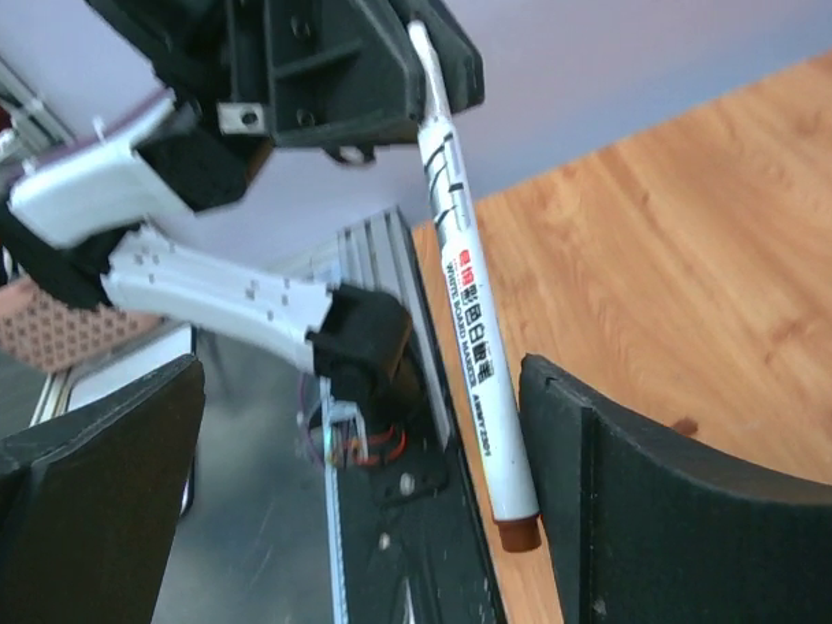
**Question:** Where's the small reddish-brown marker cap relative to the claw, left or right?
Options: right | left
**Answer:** right

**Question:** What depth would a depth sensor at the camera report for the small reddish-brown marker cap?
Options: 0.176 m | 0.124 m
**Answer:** 0.124 m

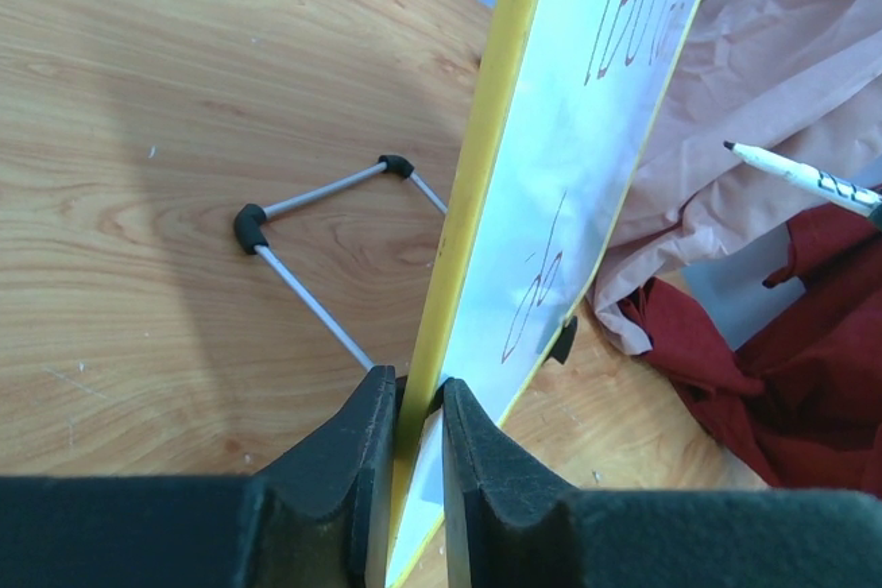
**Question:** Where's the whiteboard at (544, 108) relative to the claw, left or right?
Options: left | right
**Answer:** right

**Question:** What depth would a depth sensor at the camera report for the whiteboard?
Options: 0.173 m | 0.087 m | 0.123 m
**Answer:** 0.123 m

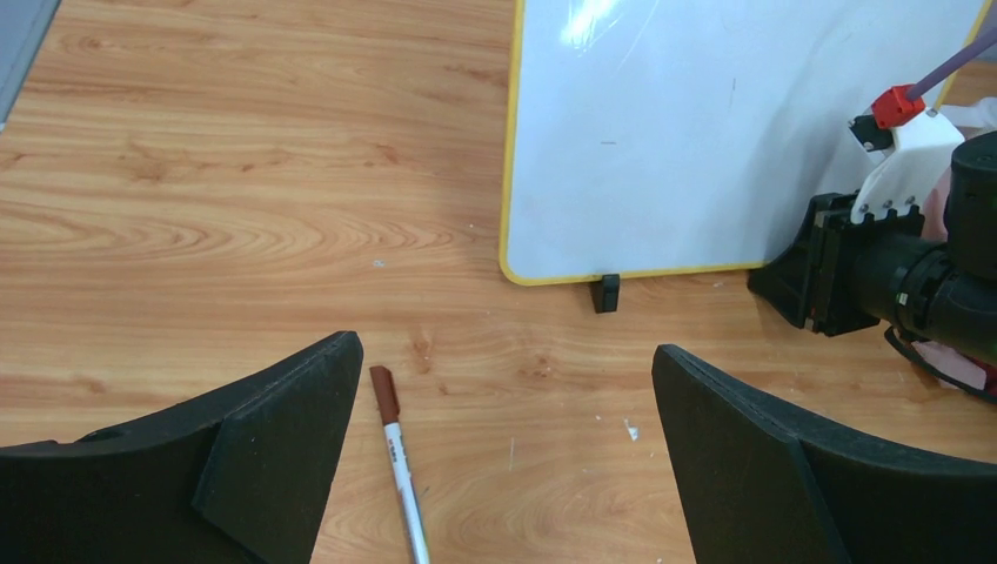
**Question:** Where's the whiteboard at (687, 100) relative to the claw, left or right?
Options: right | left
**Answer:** right

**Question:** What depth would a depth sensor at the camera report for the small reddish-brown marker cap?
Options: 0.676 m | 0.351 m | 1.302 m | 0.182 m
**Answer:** 0.351 m

